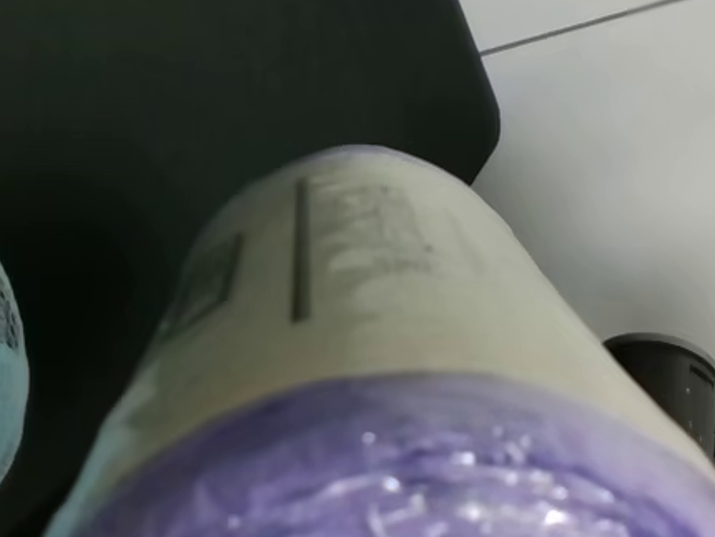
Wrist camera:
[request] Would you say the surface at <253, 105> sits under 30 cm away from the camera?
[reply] no
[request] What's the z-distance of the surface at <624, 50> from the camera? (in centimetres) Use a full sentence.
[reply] The surface at <624, 50> sits 71.4 cm from the camera.
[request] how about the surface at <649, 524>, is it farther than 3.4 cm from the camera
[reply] yes
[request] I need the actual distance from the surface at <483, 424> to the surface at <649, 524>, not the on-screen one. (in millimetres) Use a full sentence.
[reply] The surface at <649, 524> lies at a distance from the surface at <483, 424> of about 13 mm.
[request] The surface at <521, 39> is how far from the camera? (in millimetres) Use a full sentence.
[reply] The distance from the camera to the surface at <521, 39> is 741 mm.
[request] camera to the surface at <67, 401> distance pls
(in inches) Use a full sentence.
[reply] The surface at <67, 401> appears at a camera distance of 14.8 in.
